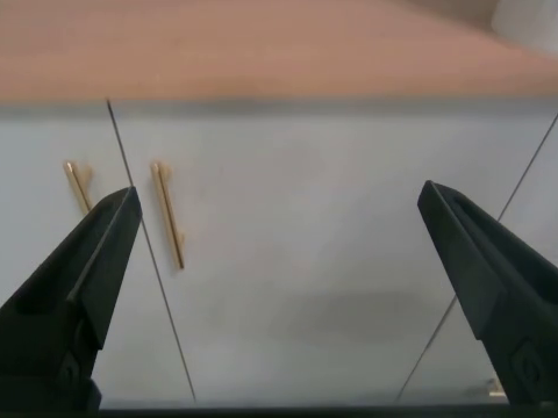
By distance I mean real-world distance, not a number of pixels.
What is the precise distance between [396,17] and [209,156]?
229 millimetres

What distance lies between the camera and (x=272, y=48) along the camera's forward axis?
1.012 feet

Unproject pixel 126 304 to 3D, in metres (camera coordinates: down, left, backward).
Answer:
(0.127, 0.203, -0.485)

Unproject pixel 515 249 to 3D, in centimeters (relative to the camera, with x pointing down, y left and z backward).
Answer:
(1.0, -5.9, -9.7)

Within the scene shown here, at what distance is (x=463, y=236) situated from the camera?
0.106 metres

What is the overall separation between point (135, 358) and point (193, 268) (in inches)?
11.08

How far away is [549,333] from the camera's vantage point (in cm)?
7.6

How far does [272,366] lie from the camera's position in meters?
0.660

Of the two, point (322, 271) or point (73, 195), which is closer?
point (73, 195)

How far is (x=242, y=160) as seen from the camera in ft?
1.055

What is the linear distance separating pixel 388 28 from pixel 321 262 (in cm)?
25.1

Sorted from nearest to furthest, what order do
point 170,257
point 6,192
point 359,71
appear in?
point 359,71 < point 6,192 < point 170,257

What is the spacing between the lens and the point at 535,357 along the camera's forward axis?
3.13 inches

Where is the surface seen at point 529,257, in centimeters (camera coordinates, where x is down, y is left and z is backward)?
(1.2, -6.0, -9.4)

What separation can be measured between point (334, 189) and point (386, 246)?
115 mm

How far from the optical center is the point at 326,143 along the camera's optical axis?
31.2cm

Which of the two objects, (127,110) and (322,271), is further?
(322,271)

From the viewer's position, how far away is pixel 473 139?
322 millimetres

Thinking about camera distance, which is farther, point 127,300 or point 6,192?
point 127,300

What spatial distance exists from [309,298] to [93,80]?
363 mm

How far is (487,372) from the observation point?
2.383ft

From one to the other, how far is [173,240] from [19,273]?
212 mm

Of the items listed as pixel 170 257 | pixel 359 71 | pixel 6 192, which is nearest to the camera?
pixel 359 71
